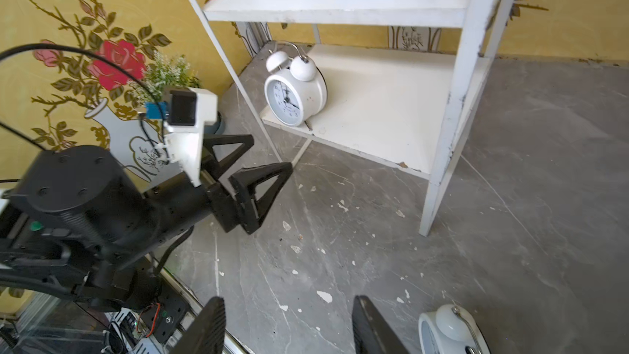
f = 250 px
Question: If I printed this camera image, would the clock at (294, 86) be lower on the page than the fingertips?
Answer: no

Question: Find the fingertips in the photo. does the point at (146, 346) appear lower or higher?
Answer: lower

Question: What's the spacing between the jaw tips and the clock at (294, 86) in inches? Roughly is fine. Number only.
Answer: 11

